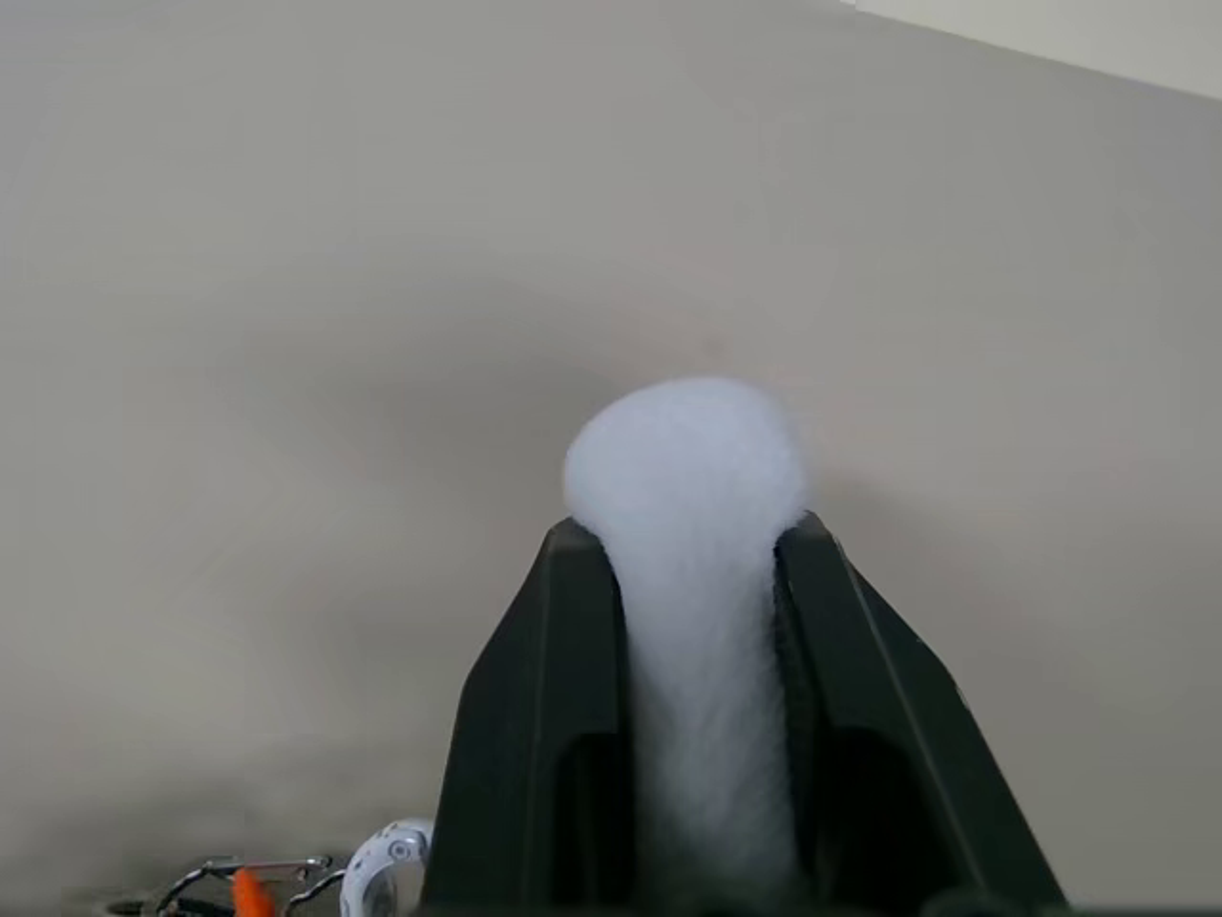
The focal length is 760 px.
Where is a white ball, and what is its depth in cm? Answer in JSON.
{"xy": [686, 449], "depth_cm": 8.0}
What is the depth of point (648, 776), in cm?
6.5
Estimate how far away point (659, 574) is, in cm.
7.2
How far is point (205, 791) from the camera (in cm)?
12.7
